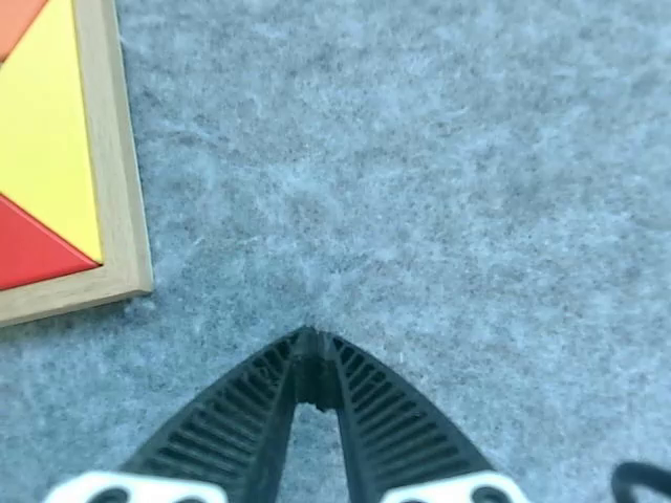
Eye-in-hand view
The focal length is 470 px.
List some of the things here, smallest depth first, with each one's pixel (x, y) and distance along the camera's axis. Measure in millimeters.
- wooden tangram puzzle: [72, 230], 142 mm
- red puzzle piece: [30, 253], 142 mm
- yellow puzzle piece: [46, 170], 145 mm

